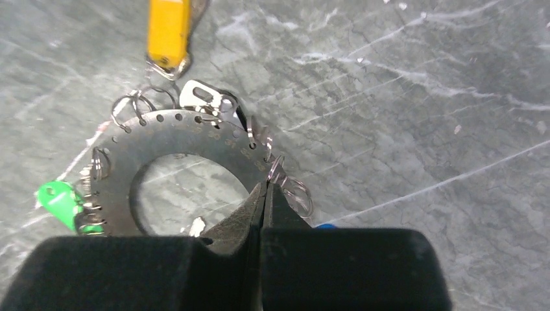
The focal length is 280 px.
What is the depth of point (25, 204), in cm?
19.6
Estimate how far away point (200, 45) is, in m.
0.165
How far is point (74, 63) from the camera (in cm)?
16.8
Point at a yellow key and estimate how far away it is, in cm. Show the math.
Pixel: (174, 54)
Endpoints: (148, 34), (188, 34)
Size in the image = 188 − 148 = 40 px
Physical size ≈ 2.2 cm
Depth = focal length × physical size ÷ size in the image = 280 × 2.2 ÷ 40 = 15.4 cm
